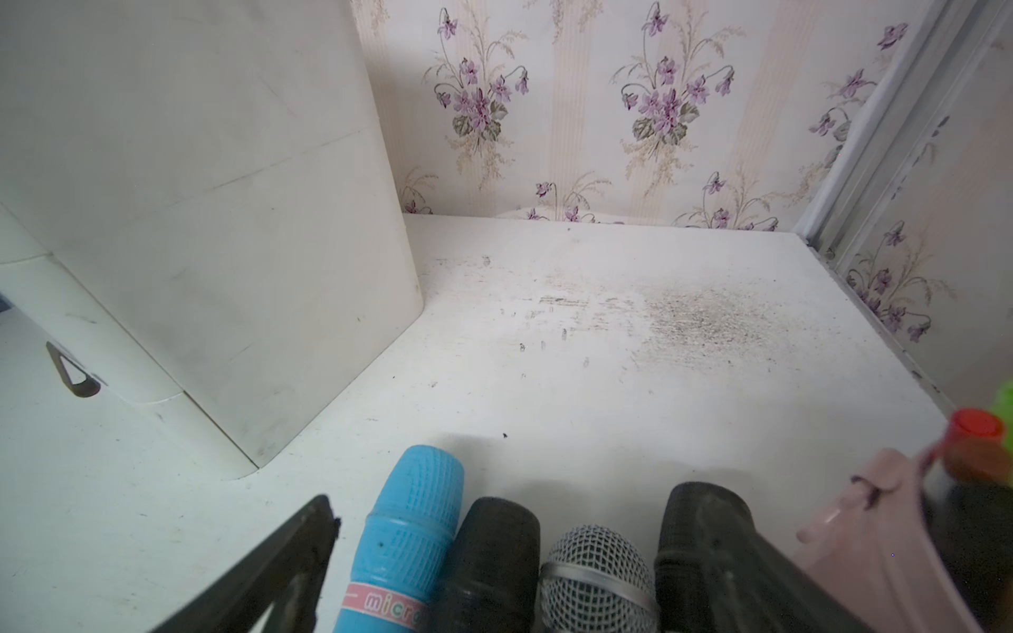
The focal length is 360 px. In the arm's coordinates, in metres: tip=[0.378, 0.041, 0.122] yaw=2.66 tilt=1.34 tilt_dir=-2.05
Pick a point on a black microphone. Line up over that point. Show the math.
Black microphone: pixel (494, 547)
Spot straight below the gripper: (517, 607)
Offset right in the image ≈ -0.011 m
Offset up in the image ≈ 0.020 m
Image right, in the arm's axes = (cos(yaw), sin(yaw)) = (cos(2.66), sin(2.66)) = (-0.886, 0.463)
Image up, in the arm's axes = (-sin(yaw), cos(yaw)) = (-0.463, -0.886)
Move = offset right × image right + offset up × image up = -0.011 × (-0.886, 0.463) + 0.020 × (-0.463, -0.886) = (0.000, -0.023) m
Target = tip + move = (0.378, 0.041) + (0.000, -0.023) = (0.378, 0.018) m
Length of the move = √(0.000² + (-0.023)²) = 0.023 m
Lined up already (within 0.02 m)? 0.023 ≥ 0.02, so no
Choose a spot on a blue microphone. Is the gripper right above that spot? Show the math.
Blue microphone: pixel (408, 526)
Spot straight below the gripper: (517, 607)
Offset right in the image ≈ -0.051 m
Offset up in the image ≈ 0.028 m
Image right, in the arm's axes = (cos(yaw), sin(yaw)) = (cos(2.66), sin(2.66)) = (-0.886, 0.463)
Image up, in the arm's axes = (-sin(yaw), cos(yaw)) = (-0.463, -0.886)
Move = offset right × image right + offset up × image up = -0.051 × (-0.886, 0.463) + 0.028 × (-0.463, -0.886) = (0.032, -0.048) m
Target = tip + move = (0.378, 0.041) + (0.032, -0.048) = (0.410, -0.007) m
Length of the move = √(0.032² + (-0.048)²) = 0.058 m
Lined up (within 0.02 m)? 0.058 ≥ 0.02, so no
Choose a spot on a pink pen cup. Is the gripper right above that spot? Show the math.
Pink pen cup: pixel (888, 526)
Spot straight below the gripper: (517, 607)
Offset right in the image ≈ 0.110 m
Offset up in the image ≈ 0.003 m
Image right, in the arm's axes = (cos(yaw), sin(yaw)) = (cos(2.66), sin(2.66)) = (-0.886, 0.463)
Image up, in the arm's axes = (-sin(yaw), cos(yaw)) = (-0.463, -0.886)
Move = offset right × image right + offset up × image up = 0.110 × (-0.886, 0.463) + 0.003 × (-0.463, -0.886) = (-0.099, 0.048) m
Target = tip + move = (0.378, 0.041) + (-0.099, 0.048) = (0.279, 0.089) m
Length of the move = √((-0.099)² + 0.048²) = 0.110 m
Lined up (within 0.02 m)? 0.110 ≥ 0.02, so no
